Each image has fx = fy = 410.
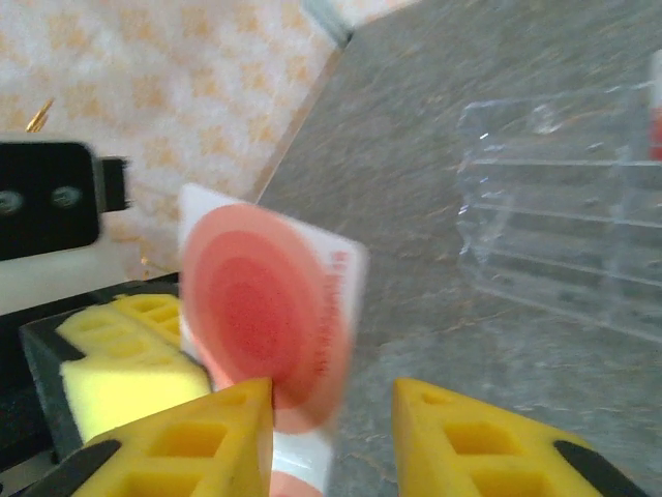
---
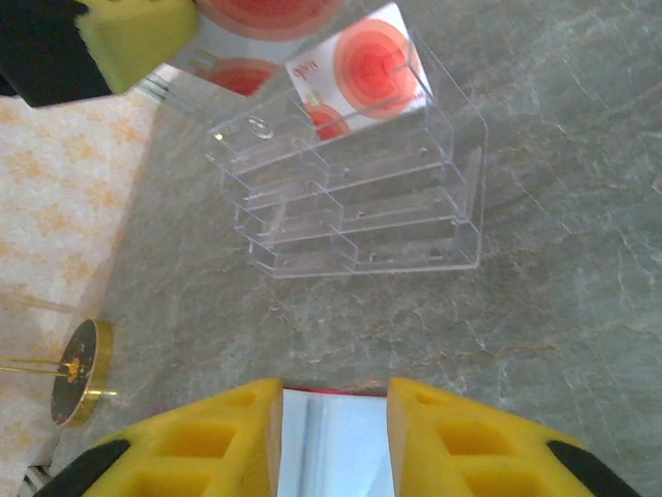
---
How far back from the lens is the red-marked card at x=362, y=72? 23.4 centimeters, roughly.
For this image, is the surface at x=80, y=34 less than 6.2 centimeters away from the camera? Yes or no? no
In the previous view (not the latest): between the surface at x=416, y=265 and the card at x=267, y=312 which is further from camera I'd go with the surface at x=416, y=265.
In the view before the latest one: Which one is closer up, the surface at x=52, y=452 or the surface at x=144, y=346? It looks like the surface at x=144, y=346 is nearer.
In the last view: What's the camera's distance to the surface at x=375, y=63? Approximately 22.6 centimeters.
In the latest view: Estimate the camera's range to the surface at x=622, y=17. It's 23.8 centimeters away.
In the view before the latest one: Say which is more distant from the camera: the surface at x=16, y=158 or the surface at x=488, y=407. I'd go with the surface at x=16, y=158.
